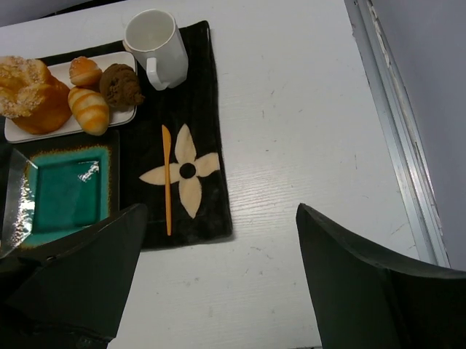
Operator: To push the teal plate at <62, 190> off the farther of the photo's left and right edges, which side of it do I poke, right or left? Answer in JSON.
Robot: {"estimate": "left"}
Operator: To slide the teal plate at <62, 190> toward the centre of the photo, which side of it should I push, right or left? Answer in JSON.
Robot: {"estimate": "left"}
